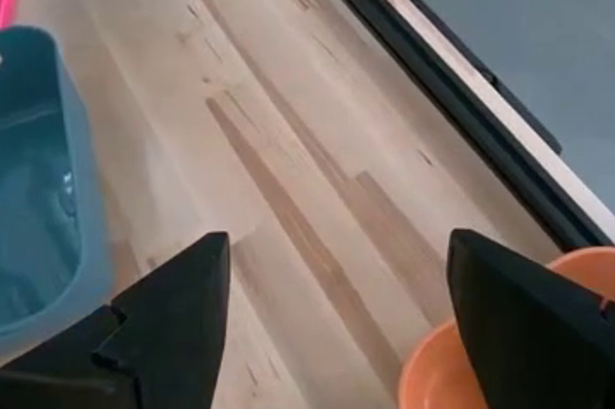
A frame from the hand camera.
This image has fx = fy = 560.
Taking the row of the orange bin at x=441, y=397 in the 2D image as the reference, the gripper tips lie above it.
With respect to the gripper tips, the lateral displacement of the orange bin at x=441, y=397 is 7.4 cm to the right.
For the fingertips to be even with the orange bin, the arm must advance 15.5 cm.
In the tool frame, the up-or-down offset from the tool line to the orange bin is 18.7 cm down.
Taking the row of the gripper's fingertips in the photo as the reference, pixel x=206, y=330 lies below it.
